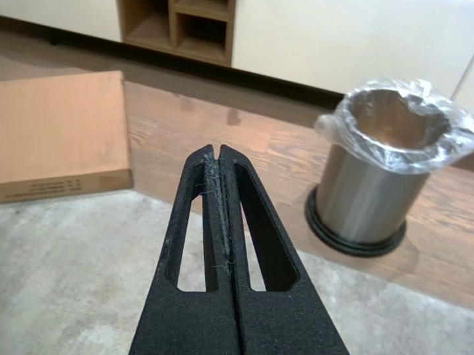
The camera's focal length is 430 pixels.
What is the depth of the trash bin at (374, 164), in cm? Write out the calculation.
Real size ≈ 38.6 cm
Edges: (312, 231), (439, 95)
Size in the image = √((439 − 312)² + (231 − 95)²) = 186 px
Depth = focal length × real size / size in the image = 430 × 38.6 / 186 = 89.2 cm
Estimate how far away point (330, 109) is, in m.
1.335
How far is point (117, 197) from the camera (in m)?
1.108
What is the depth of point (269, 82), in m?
1.439
